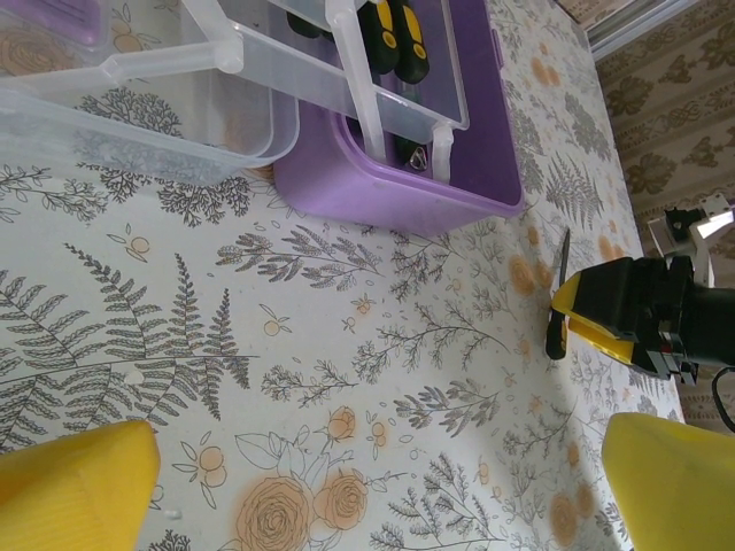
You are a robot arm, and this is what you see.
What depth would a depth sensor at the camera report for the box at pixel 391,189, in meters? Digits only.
0.223
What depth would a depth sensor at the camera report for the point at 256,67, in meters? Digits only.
0.154
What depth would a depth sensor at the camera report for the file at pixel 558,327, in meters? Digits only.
0.392
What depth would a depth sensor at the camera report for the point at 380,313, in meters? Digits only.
0.281
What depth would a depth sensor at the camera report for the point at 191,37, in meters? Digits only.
0.146
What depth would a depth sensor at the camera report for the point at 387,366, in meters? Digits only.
0.275
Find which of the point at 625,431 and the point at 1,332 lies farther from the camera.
point at 1,332
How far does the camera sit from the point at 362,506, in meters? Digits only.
0.239
